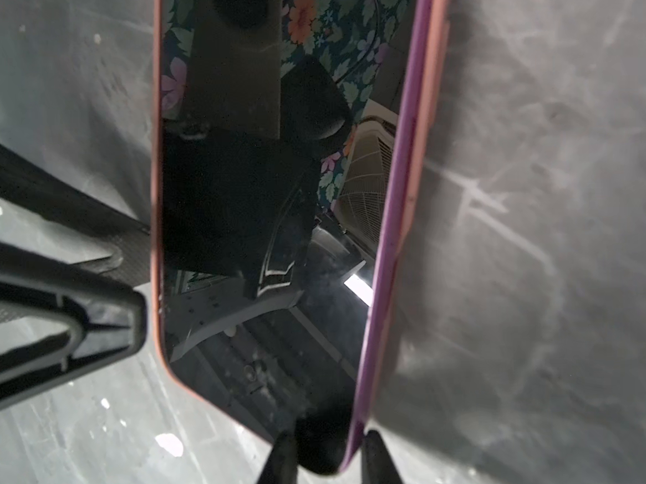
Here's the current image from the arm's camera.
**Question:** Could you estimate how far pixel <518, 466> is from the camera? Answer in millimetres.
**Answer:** 91

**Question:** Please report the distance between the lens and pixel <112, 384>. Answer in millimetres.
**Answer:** 152

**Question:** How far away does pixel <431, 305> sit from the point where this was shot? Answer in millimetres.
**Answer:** 92

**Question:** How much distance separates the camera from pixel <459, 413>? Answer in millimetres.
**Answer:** 94

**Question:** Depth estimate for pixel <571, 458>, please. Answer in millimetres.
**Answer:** 85

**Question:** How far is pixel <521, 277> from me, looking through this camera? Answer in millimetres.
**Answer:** 82

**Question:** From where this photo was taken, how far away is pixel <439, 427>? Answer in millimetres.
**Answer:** 97

